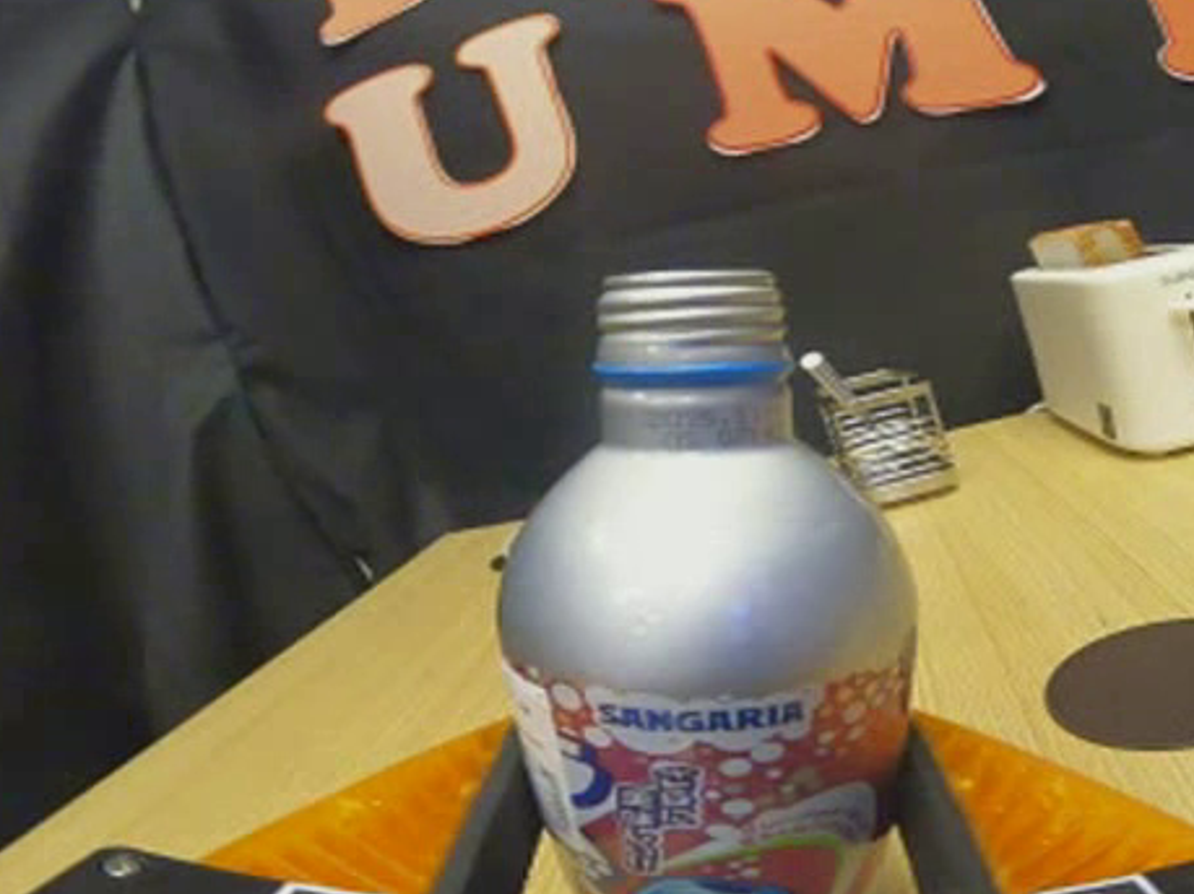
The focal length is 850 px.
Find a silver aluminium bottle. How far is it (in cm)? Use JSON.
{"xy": [706, 606], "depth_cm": 9.7}
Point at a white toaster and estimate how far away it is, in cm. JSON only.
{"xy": [1148, 346], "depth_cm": 50.2}
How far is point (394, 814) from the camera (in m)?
0.098
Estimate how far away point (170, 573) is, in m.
0.823
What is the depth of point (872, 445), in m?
0.631
